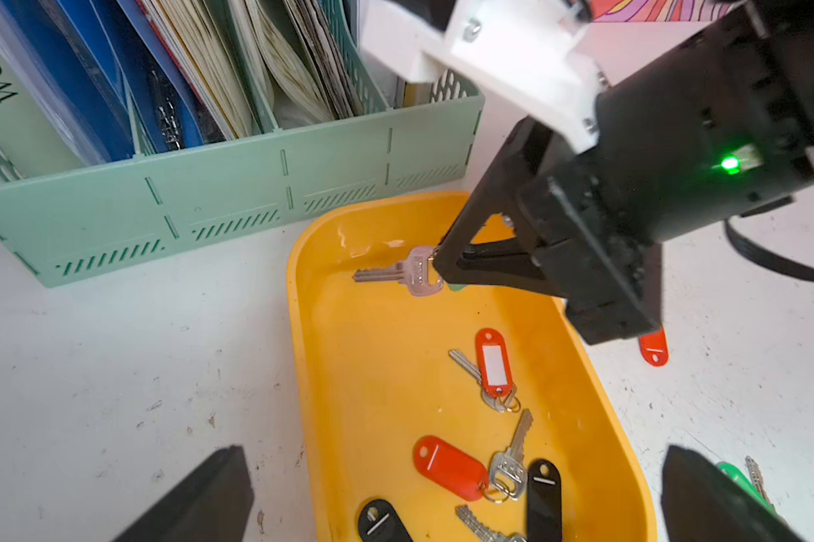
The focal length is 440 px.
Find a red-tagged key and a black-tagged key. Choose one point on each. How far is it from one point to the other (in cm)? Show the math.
Red-tagged key: pixel (443, 463), depth ≈ 27.6 cm
Black-tagged key: pixel (543, 474), depth ≈ 28.5 cm
Offset across the image ≈ 6.6 cm
Depth offset = 28.5 - 27.6 = 0.9 cm
Total distance = √(offset across the image² + depth offset²) = √(6.6² + 0.9²) = 6.7 cm
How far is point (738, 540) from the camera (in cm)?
7.1
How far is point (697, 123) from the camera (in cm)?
12.9
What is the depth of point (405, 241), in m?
0.330
